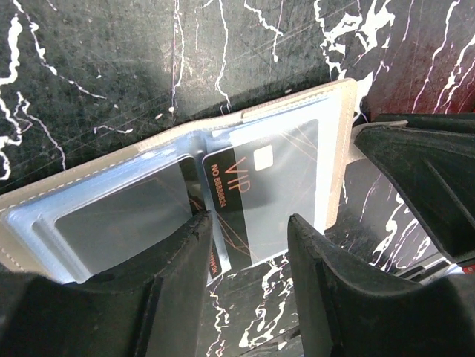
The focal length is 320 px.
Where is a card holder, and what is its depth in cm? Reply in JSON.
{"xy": [67, 226], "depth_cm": 12.0}
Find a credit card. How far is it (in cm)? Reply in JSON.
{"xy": [260, 172], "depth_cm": 14.6}
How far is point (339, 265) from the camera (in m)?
0.085
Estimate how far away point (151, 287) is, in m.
0.067
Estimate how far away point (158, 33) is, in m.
0.104
